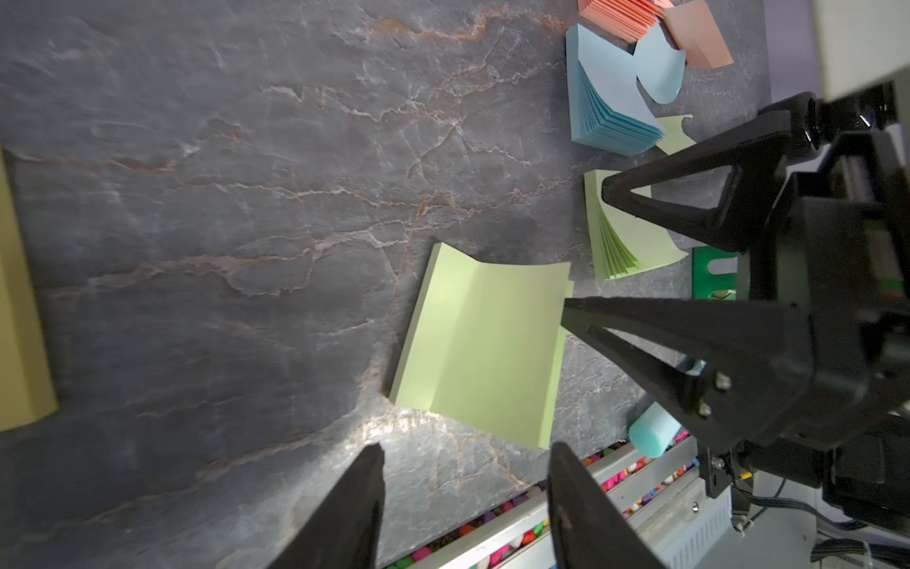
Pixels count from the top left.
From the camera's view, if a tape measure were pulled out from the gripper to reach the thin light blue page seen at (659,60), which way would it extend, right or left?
Right.
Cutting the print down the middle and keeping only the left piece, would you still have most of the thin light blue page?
No.
